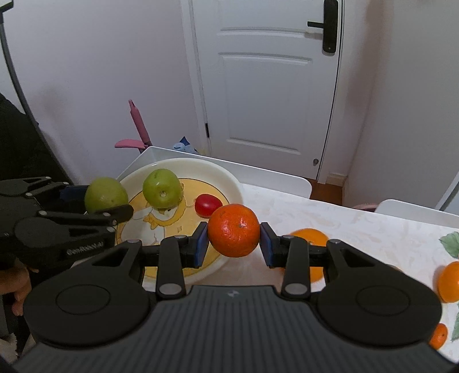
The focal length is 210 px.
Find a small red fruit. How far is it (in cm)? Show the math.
Pixel: (206, 203)
Endpoints: (196, 213), (215, 196)
Size in pixels = sqrt((215 - 196)**2 + (213 - 196)**2) = 25 px
Physical size ~ 3.2 cm
Depth = focal length * physical size / size in pixels = 210 * 3.2 / 25 = 26.9 cm
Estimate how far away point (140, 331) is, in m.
0.038
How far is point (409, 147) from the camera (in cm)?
43.7
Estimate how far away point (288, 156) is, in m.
1.329
